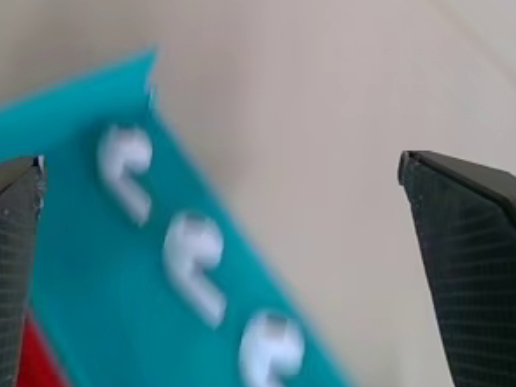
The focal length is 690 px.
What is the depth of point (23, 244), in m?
0.09
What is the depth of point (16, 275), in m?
0.09
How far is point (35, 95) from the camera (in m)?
0.24
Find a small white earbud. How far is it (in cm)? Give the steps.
Pixel: (125, 149)
Opposite edges: (125, 128), (125, 211)
Span in the image = 211 − 128 = 83 px
Physical span ≈ 2.8 cm
Depth = focal length × physical span / span in the image = 690 × 2.8 / 83 = 23.3 cm
